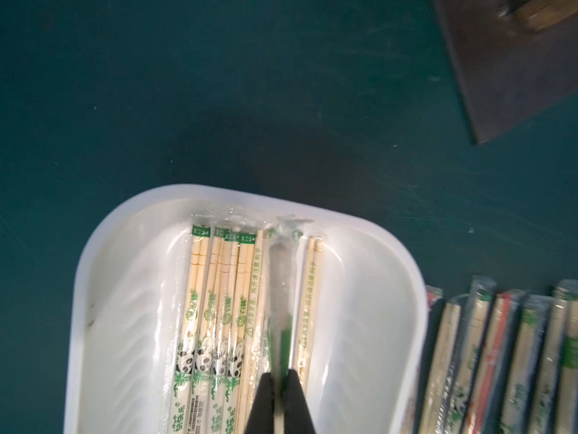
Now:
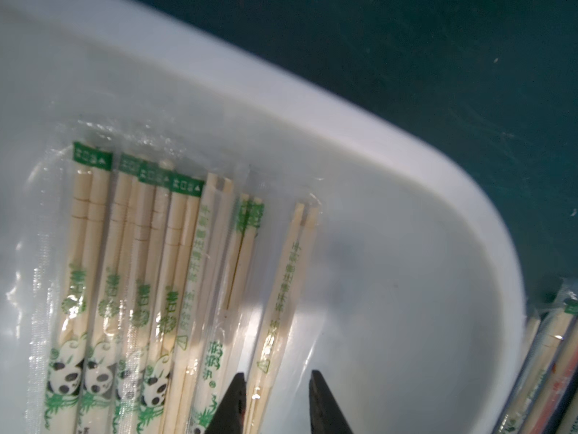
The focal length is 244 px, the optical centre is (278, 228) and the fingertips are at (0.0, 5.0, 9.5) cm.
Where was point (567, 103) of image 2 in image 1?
[448, 164]
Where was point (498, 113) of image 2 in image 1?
[403, 174]
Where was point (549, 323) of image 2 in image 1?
[471, 308]
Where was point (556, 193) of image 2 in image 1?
[455, 218]
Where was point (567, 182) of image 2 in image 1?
[461, 211]
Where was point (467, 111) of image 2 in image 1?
[382, 175]
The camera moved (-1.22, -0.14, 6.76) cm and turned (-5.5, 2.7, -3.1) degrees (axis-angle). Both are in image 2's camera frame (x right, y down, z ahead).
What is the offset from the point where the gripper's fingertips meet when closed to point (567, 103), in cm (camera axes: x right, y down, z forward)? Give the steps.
In image 1: (448, 164)
Lens distortion: small
Without the rotation = (448, 164) rotated by (5.5, -2.7, 3.1) degrees = (440, 150)
Shift in x = 440 - 567 = -127 px
Pixels from centre = 440 - 278 = 162 px
Depth = (focal length * move right - pixels from centre * move ahead) / shift = (244 * (-1.22) - 162 * 6.76) / (-127) = (-297.68 - 1095.12) / (-127) = -1392.8 / (-127) = 11.0 cm
Right of the camera ≈ 13.0 cm
Down from the camera ≈ -5.3 cm
From the fingertips = (right, down, depth) - fingertips = (13.0, -5.3, 11.0) - (0.0, 5.0, 9.5) = (13.0, -10.3, 1.5) cm
Is that point where the fingertips would close? no
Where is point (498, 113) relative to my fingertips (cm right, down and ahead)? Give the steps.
In image 1: (403, 174)
Lens distortion: small
Without the rotation = (403, 174) rotated by (5.5, -2.7, 3.1) degrees = (395, 157)
Shift in x = 395 - 498 = -103 px
Pixels from centre = 395 - 278 = 117 px
Depth = (focal length * move right - pixels from centre * move ahead) / shift = (244 * (-1.22) - 117 * 6.76) / (-103) = (-297.68 - 790.92) / (-103) = -1088.6 / (-103) = 10.6 cm
Right of the camera ≈ 9.6 cm
Down from the camera ≈ -4.7 cm
From the fingertips = (right, down, depth) - fingertips = (9.6, -4.7, 10.6) - (0.0, 5.0, 9.5) = (9.6, -9.7, 1.1) cm
Is that point where the fingertips would close? no
